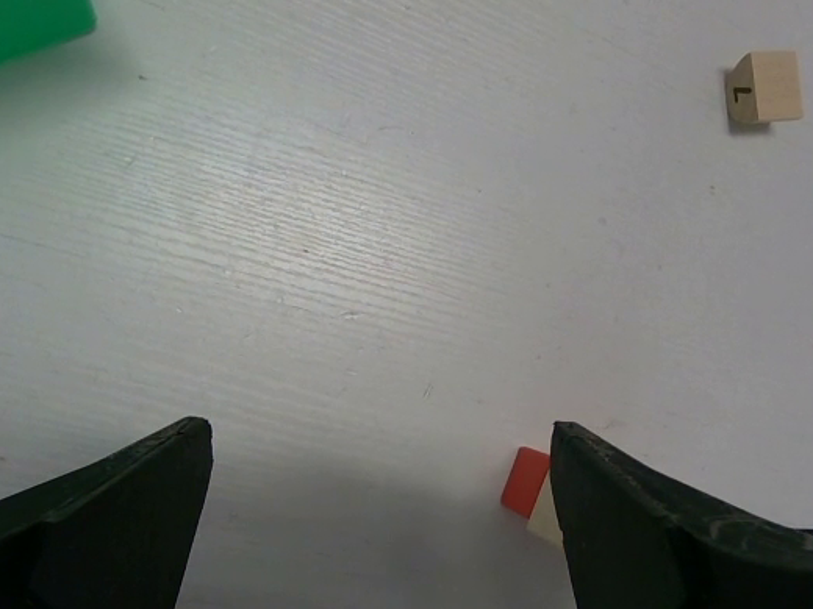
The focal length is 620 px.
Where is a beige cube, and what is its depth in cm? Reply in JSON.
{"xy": [763, 85], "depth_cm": 30.5}
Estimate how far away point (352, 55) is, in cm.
26.2
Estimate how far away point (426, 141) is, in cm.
27.3
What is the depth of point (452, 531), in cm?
28.5
